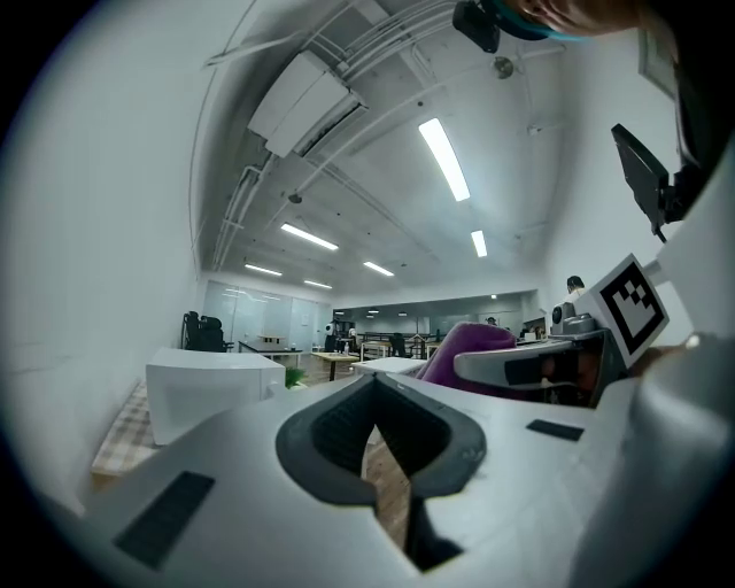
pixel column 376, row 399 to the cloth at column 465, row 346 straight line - 0.10 meters
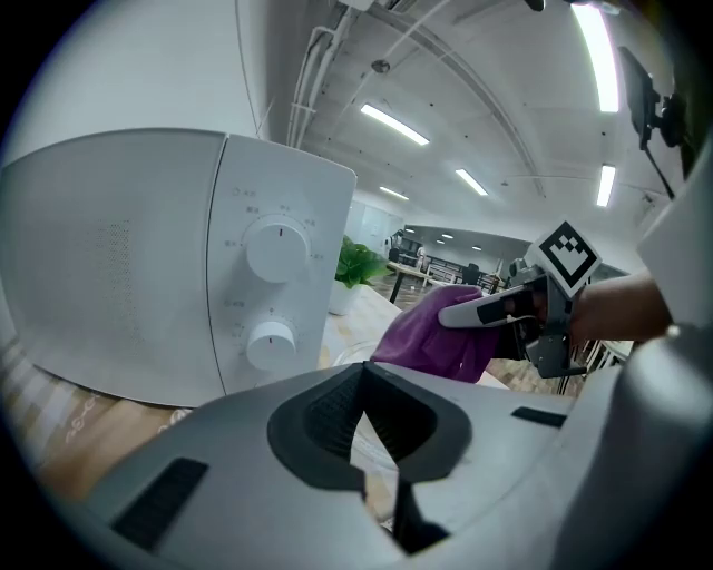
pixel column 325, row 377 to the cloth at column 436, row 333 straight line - 0.15 meters
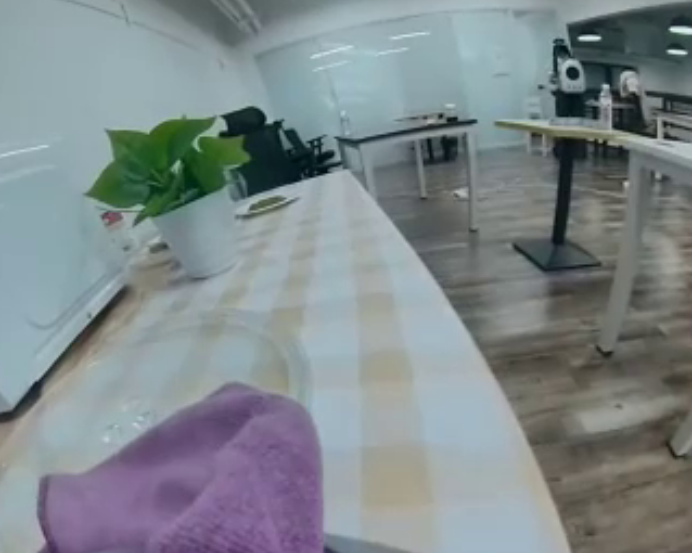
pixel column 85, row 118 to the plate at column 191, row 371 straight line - 1.81 meters
